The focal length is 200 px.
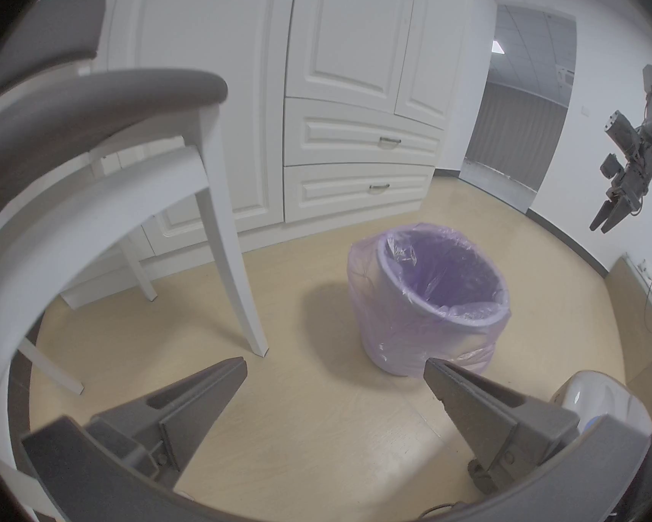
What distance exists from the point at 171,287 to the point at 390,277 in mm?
591

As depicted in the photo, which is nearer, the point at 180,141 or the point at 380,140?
the point at 180,141

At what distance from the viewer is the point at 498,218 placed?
3.985 ft

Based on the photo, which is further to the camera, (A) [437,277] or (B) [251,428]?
(A) [437,277]

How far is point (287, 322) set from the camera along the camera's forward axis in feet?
1.47

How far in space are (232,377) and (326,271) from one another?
20.59 inches

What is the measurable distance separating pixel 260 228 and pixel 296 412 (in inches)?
20.06

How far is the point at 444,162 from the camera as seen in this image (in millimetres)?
1785

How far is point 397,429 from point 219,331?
42.5 centimetres

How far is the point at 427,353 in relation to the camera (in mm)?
228

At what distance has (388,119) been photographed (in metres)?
0.58

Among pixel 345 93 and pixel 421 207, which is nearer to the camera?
pixel 345 93

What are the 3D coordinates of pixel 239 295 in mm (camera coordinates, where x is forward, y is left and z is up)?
(250, 115, -45)

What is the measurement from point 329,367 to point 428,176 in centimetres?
96.9

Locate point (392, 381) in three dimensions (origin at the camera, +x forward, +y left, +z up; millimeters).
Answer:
(353, -135, -249)

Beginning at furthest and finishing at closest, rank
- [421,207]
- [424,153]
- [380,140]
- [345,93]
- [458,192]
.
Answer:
1. [458,192]
2. [421,207]
3. [424,153]
4. [380,140]
5. [345,93]

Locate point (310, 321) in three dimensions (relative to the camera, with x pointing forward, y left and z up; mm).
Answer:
(458, 37, -144)

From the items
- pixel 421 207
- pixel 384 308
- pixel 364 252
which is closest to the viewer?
pixel 384 308

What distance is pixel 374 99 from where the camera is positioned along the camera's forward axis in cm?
50.7

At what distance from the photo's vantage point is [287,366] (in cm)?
36.9

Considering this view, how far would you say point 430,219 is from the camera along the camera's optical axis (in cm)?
97.4

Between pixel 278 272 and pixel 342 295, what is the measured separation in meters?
0.20

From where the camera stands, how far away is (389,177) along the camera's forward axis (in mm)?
754
